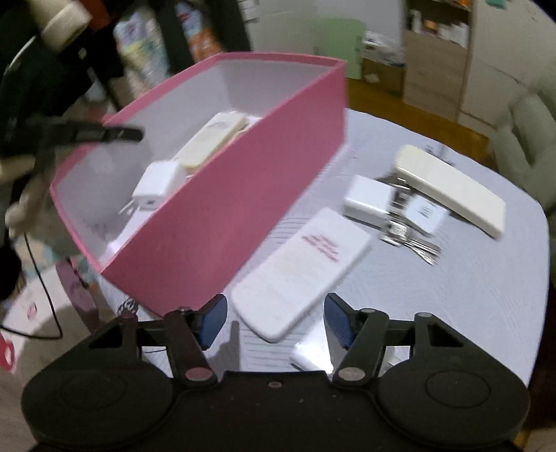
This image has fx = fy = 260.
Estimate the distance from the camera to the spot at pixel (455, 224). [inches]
Estimated at 8in.
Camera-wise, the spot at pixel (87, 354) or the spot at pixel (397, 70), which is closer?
Pretty sure it's the spot at pixel (87, 354).
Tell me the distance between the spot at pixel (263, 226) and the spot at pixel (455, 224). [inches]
Straight line: 7in.
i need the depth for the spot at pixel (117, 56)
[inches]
I'd say 19in.
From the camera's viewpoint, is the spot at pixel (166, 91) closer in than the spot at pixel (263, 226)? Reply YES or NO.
NO
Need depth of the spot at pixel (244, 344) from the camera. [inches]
Roughly 7in.
